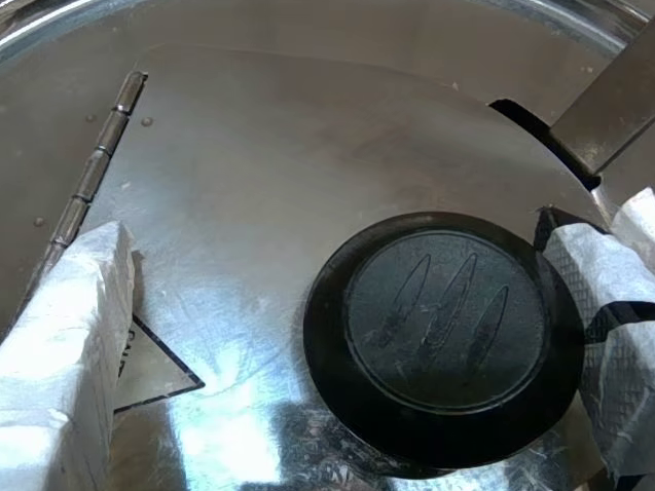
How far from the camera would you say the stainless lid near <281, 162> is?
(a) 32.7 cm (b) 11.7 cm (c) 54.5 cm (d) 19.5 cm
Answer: b
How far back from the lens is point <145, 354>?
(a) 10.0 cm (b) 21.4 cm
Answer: a
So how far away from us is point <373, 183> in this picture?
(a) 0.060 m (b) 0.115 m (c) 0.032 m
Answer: b
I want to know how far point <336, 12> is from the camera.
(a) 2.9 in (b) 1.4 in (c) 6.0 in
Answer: c
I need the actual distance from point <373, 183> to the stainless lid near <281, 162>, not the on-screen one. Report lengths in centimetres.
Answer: 1.7 cm
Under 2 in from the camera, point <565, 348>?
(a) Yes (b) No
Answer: b
